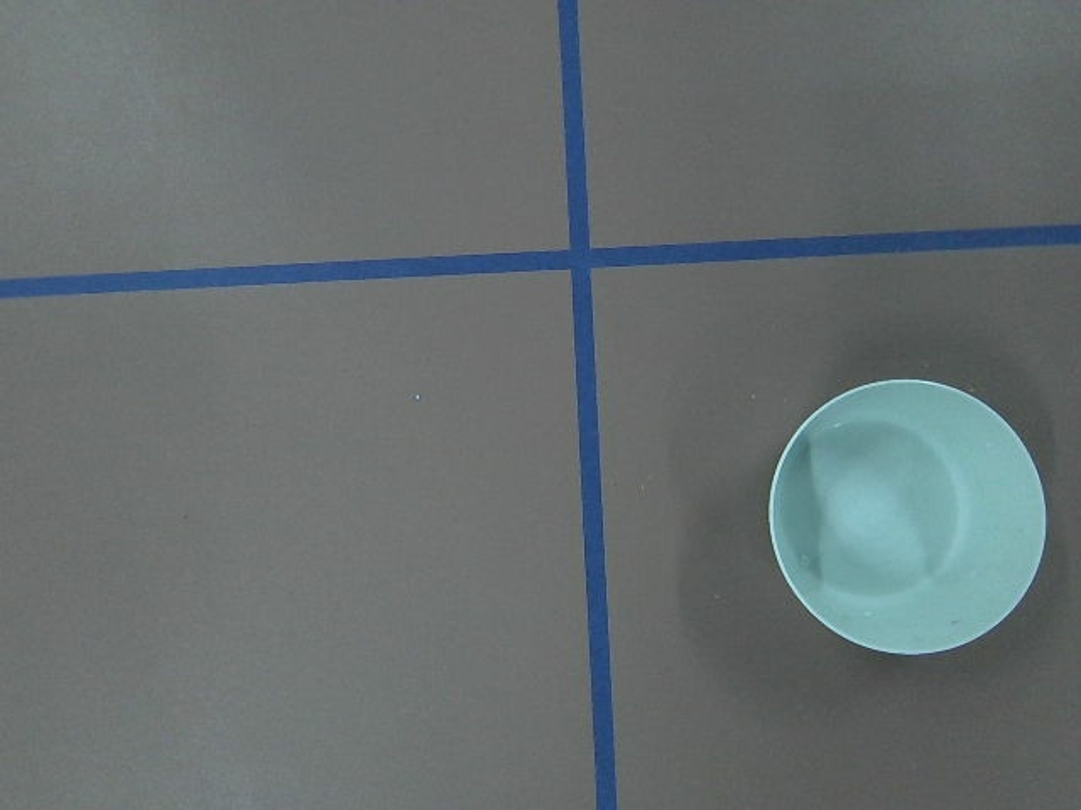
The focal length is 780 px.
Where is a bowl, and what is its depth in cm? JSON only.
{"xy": [909, 515], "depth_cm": 38.1}
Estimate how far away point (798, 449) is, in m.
0.385
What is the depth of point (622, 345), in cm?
39.2
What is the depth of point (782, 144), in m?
0.393
